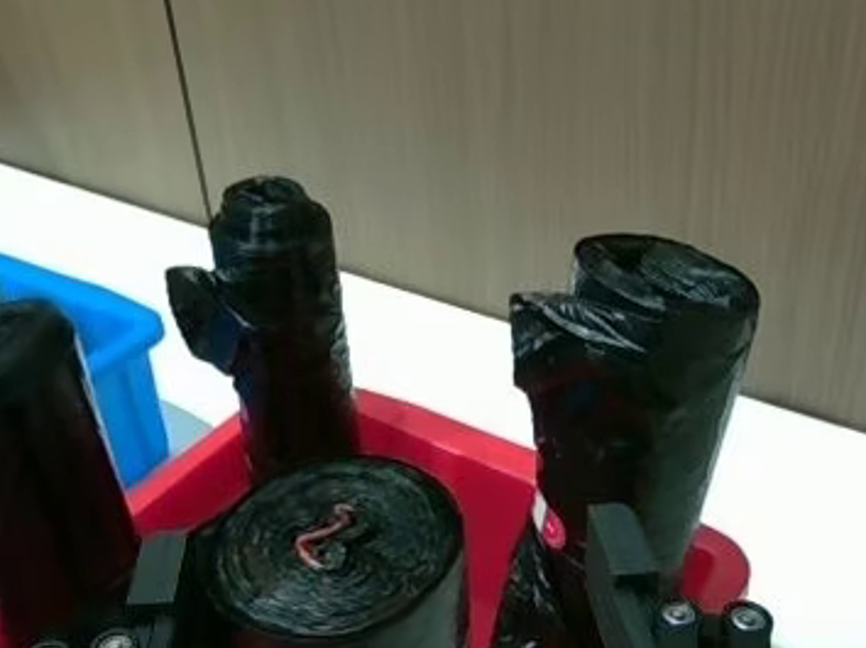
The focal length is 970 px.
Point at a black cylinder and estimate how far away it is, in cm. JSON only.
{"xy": [336, 568], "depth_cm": 15.8}
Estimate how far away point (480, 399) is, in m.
0.47
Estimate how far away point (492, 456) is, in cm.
31.5
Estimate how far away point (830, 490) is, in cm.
39.2
